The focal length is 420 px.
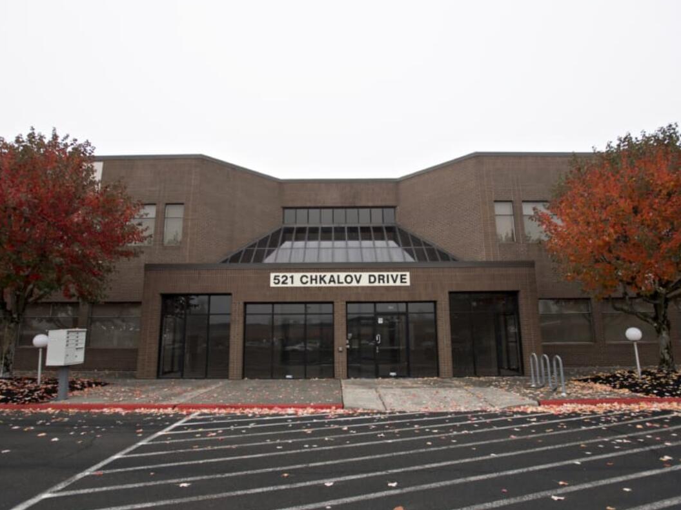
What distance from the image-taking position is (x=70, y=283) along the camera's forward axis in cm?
1485

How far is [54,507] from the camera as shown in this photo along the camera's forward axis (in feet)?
15.0

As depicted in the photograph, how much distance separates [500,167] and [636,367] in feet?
34.6

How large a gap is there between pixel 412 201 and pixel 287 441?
1709cm

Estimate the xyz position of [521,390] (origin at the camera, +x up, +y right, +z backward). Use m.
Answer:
(-4.06, 5.41, -12.64)

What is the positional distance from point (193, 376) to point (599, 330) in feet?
58.2

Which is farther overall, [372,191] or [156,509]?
[372,191]

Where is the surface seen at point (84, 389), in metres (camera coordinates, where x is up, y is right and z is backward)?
(-4.28, -8.16, -13.18)

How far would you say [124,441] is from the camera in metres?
7.44

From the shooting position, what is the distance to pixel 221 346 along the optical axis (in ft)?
53.8

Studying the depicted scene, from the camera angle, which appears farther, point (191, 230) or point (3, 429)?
point (191, 230)

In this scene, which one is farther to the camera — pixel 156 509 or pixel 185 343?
pixel 185 343

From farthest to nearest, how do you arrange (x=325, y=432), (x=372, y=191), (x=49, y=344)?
(x=372, y=191), (x=49, y=344), (x=325, y=432)

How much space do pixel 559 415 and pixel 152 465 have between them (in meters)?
8.50

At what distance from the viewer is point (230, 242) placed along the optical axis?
20.7 metres

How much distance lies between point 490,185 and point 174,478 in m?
18.2

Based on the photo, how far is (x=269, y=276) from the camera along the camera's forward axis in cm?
1659

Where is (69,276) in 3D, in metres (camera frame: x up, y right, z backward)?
(-0.76, -9.38, -14.30)

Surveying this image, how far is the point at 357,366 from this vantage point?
16.2m

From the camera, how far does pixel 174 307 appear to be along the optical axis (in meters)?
16.8

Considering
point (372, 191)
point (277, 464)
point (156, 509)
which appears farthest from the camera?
point (372, 191)

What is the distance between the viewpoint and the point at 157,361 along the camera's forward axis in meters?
16.1

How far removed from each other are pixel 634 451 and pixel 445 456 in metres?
3.03
